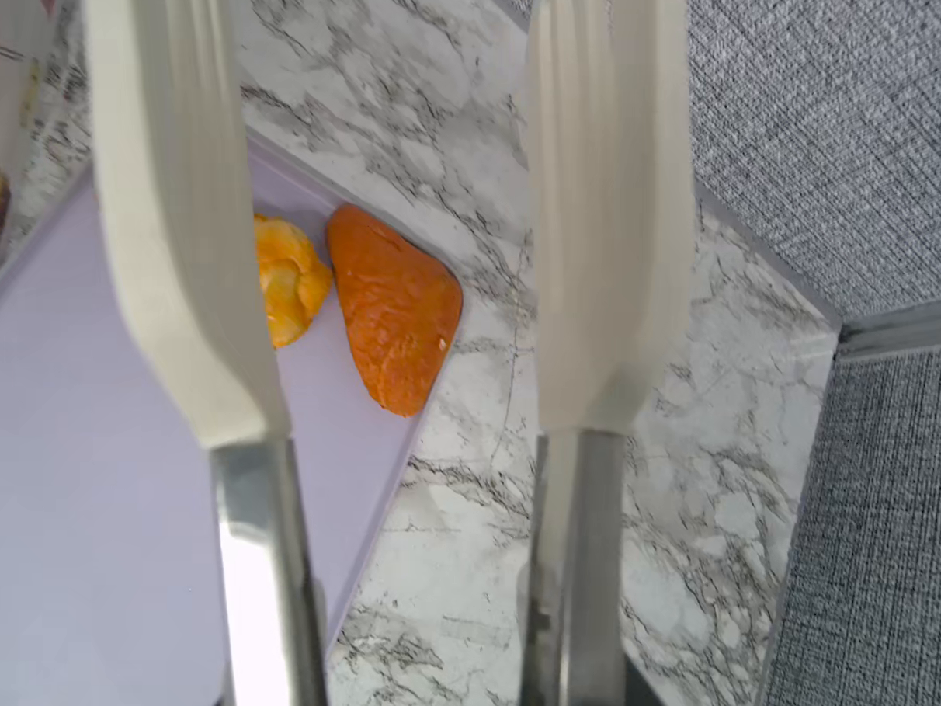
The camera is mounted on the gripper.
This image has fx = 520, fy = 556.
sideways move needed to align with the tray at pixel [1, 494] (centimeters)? 24.3 centimeters left.
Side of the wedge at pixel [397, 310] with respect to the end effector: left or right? Left.
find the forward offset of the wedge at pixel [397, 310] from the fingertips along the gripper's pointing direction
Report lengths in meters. ~0.263 meters.
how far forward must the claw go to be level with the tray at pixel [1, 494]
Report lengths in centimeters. ~16.4 centimeters.
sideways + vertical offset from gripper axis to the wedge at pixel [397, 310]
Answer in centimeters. 2.7 centimeters left; 5.7 centimeters down.
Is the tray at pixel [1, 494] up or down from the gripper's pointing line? Down.
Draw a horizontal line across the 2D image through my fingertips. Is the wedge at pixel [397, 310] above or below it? Above.
